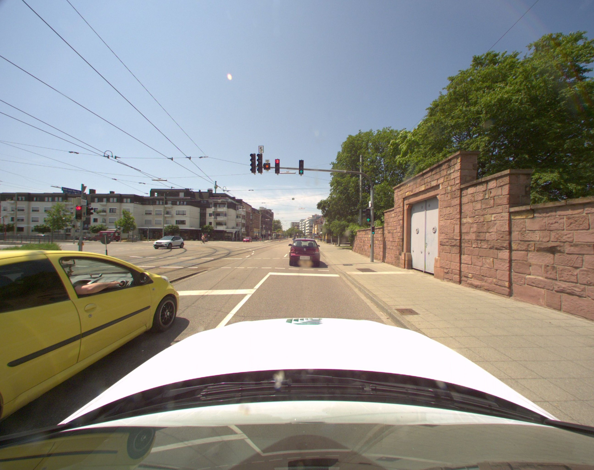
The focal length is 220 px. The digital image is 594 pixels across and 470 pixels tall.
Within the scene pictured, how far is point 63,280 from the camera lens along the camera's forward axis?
7.48 feet

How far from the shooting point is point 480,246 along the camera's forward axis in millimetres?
5765

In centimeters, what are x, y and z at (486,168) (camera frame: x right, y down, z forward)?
(958, -331, 1148)

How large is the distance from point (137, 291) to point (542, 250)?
7070 millimetres

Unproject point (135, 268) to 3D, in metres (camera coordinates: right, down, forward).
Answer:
(-2.37, 0.49, 3.17)

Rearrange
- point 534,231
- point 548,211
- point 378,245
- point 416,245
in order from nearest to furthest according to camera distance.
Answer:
1. point 548,211
2. point 534,231
3. point 416,245
4. point 378,245

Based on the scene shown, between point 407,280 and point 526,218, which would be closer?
point 526,218

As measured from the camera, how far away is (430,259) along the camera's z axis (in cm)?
855

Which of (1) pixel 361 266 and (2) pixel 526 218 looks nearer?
(2) pixel 526 218

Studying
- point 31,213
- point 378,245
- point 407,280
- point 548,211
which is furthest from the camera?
point 31,213

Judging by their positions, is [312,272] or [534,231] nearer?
[534,231]

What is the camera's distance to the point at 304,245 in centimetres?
1153

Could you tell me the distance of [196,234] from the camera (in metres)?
68.7

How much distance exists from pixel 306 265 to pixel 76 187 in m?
14.2

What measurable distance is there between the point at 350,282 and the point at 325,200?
17973 millimetres

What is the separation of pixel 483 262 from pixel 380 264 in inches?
244

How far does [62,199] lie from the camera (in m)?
60.6

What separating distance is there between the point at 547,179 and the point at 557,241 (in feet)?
22.3

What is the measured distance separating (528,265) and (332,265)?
8.36 metres

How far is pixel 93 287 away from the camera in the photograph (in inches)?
95.6

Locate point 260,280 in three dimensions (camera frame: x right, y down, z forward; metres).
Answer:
(-1.40, 1.59, 7.65)

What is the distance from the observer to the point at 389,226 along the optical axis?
39.4 feet

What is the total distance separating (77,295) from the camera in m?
2.29
